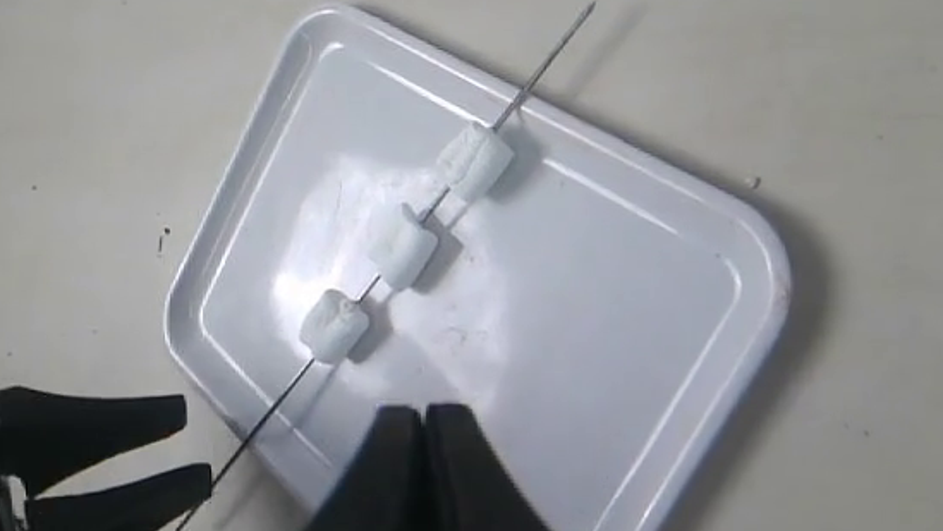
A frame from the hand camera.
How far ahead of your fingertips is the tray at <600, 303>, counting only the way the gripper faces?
0.171 meters
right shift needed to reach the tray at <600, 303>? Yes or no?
Yes
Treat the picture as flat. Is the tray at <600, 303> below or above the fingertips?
Above
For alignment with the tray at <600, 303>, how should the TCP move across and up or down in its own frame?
Right by 0.063 meters; down by 0.053 meters
